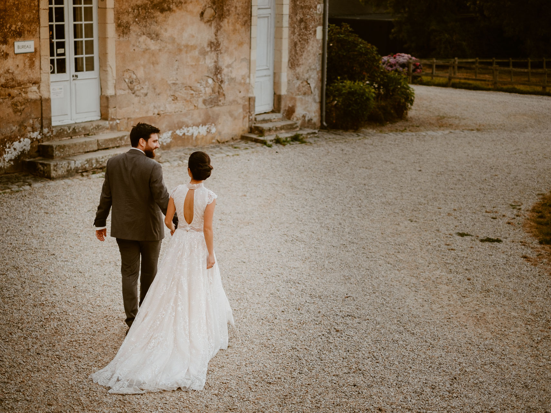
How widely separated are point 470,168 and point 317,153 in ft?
8.46

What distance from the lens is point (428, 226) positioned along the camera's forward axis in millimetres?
7810

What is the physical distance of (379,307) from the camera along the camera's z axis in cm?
551

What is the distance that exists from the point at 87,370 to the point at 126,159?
56.7 inches

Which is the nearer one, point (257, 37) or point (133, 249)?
point (133, 249)

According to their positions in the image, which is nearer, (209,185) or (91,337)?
(91,337)

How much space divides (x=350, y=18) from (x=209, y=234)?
2947cm

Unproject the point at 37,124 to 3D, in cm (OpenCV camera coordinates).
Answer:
(-339, -117, 922)

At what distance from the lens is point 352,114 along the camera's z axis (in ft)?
45.3

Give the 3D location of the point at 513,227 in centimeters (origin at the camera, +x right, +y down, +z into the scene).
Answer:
(284, 25, 792)

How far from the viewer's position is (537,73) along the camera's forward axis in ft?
84.1

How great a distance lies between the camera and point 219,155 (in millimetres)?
11008

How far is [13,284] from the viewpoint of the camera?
18.3ft

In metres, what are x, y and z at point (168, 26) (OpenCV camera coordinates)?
(-1.74, -2.94, 10.63)

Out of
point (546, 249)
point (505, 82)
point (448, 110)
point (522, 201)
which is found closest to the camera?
point (546, 249)

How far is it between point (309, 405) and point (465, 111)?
14049 mm

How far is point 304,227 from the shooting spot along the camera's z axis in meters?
7.56

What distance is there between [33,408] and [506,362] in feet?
10.4

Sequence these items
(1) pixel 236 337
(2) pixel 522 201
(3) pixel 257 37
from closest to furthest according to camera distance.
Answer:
(1) pixel 236 337 < (2) pixel 522 201 < (3) pixel 257 37

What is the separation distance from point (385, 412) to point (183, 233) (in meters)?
1.73

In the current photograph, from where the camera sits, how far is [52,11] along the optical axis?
9.46 m

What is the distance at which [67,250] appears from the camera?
6463 millimetres

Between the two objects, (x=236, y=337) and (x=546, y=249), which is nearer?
(x=236, y=337)
